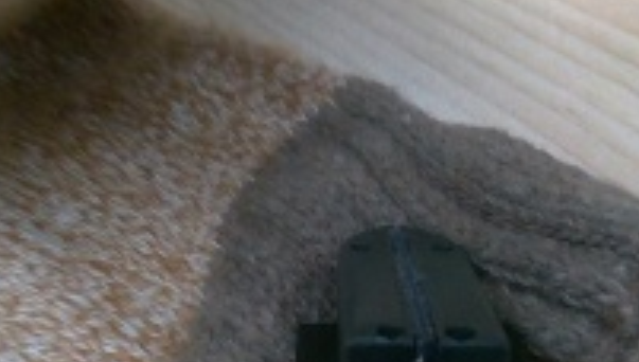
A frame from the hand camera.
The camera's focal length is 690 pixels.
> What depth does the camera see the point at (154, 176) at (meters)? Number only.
0.146
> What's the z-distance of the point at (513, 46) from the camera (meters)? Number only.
0.164
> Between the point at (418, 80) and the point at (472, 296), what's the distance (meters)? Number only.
0.086
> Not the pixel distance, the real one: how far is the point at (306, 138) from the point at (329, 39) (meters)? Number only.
0.045
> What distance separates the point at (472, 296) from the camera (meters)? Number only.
0.085
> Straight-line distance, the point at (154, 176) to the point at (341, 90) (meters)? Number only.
0.043
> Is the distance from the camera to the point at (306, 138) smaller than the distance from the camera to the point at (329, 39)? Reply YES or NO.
YES.
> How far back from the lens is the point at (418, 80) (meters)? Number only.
0.163
